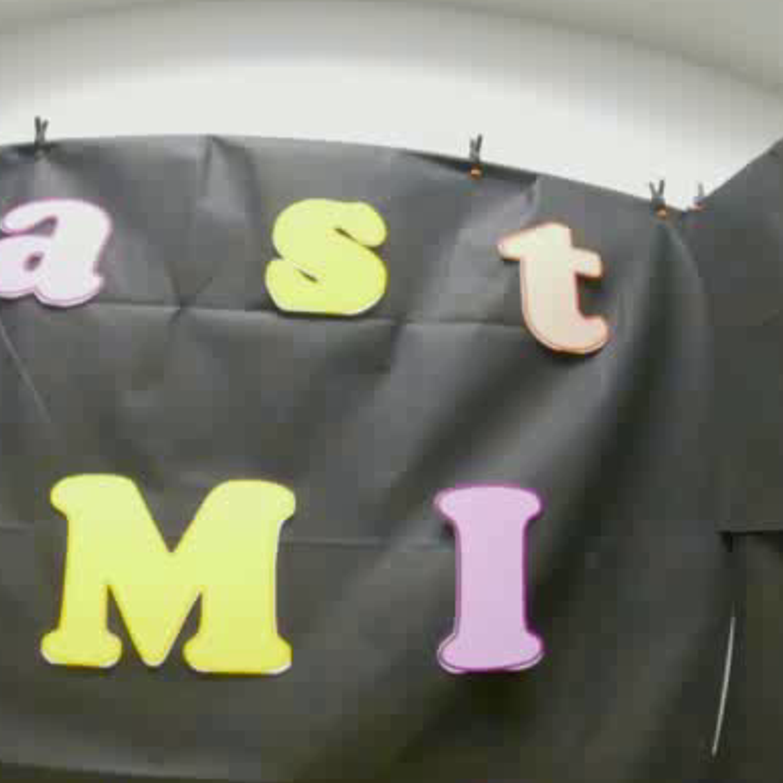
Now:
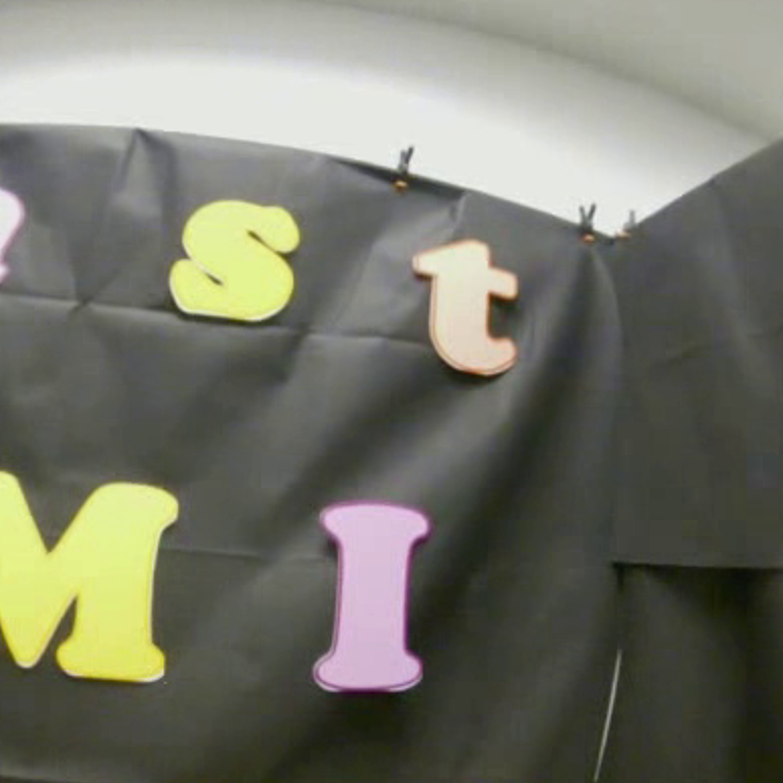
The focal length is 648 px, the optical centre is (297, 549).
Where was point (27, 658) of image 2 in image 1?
[154, 657]
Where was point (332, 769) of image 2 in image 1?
[461, 751]
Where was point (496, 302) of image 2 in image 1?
[583, 281]
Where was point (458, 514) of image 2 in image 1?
[567, 491]
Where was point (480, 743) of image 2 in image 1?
[604, 717]
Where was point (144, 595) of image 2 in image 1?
[268, 589]
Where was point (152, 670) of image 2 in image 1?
[279, 662]
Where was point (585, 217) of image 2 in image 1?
[656, 193]
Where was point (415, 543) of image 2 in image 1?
[529, 522]
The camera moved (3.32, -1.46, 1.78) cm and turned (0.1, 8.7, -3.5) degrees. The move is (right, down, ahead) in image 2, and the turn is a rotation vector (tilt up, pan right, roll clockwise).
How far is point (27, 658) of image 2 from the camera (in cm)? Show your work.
Same point in image 1: (154, 657)
Lens distortion: too large to triangulate
Depth by eye ≈ 82.3 cm
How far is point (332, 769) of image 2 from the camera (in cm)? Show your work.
Same point in image 1: (461, 751)
Lens distortion: too large to triangulate
Depth by eye ≈ 92.2 cm
